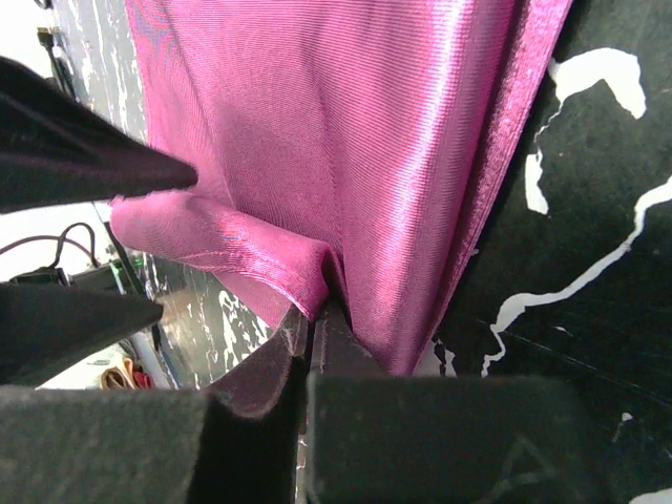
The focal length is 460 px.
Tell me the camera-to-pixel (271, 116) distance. 15.1 cm
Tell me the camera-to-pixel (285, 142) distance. 15.0 cm
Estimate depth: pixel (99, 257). 63.0 cm
